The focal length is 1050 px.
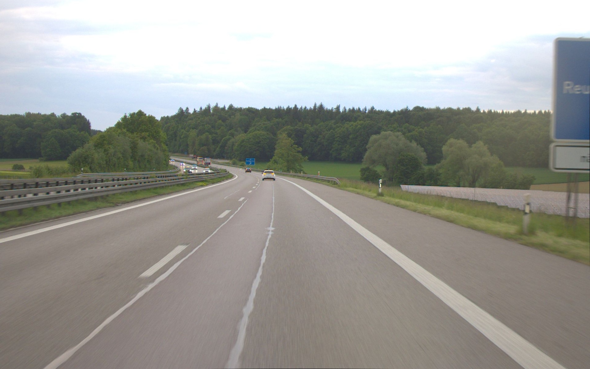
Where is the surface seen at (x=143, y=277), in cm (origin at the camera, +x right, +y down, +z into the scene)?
(-206, 133, 1458)

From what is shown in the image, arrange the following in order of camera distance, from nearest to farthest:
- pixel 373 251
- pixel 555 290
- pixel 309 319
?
pixel 309 319, pixel 555 290, pixel 373 251

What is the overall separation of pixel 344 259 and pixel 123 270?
3829mm

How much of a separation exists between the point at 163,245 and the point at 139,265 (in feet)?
13.6

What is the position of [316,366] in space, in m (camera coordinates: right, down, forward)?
(0.18, 1.42, 8.12)

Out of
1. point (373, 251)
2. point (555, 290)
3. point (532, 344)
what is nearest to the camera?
point (532, 344)

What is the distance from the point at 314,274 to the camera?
15.1 metres

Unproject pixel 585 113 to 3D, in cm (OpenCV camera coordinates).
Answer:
(708, -160, 2547)

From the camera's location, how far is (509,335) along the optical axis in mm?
9662

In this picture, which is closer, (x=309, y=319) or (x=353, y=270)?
(x=309, y=319)

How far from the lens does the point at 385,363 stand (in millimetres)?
8275

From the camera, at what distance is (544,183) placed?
2578 centimetres

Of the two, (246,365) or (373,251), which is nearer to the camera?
(246,365)

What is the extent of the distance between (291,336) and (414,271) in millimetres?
6377

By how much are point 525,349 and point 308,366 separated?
6.72ft

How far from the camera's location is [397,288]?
1338 centimetres

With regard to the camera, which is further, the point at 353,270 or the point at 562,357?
the point at 353,270

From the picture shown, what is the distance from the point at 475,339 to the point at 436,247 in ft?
35.2

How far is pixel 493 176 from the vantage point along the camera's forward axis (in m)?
26.1

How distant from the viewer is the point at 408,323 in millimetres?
10429

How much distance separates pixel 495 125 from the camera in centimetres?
2593

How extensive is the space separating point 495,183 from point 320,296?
46.8 feet

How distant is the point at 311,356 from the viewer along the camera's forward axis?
8.46 meters
